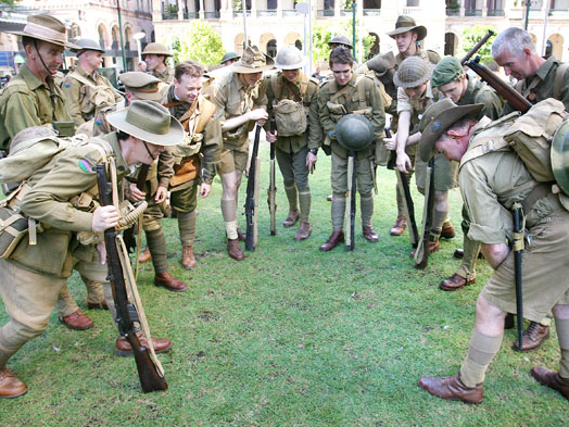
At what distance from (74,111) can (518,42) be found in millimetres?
5416

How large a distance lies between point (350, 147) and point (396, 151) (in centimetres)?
52

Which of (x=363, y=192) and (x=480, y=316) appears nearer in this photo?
(x=480, y=316)

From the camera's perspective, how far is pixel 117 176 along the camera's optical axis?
3354 mm

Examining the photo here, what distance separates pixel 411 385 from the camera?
328 centimetres

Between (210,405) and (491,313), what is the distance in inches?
74.7

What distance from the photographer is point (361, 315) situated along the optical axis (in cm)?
423

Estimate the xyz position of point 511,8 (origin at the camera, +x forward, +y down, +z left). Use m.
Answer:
(47.15, -20.75, -23.01)

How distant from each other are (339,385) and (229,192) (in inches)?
119

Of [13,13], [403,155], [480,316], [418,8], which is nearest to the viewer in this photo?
[480,316]

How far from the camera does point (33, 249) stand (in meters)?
3.12

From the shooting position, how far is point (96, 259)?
3.48 metres

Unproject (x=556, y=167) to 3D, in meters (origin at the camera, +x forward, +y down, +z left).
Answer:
(2.50, -0.25, -1.46)

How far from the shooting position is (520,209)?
273 centimetres

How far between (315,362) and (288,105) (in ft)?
10.6

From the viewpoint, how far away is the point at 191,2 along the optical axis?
54025 mm

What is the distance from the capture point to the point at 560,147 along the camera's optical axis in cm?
248

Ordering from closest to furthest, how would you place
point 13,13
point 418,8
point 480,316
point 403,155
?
point 480,316, point 403,155, point 13,13, point 418,8

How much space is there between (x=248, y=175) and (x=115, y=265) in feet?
11.5

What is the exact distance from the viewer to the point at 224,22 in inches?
1937

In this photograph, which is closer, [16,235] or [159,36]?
[16,235]

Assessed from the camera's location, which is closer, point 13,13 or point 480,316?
point 480,316

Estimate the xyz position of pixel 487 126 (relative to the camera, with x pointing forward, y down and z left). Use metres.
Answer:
(2.93, -0.54, -1.27)
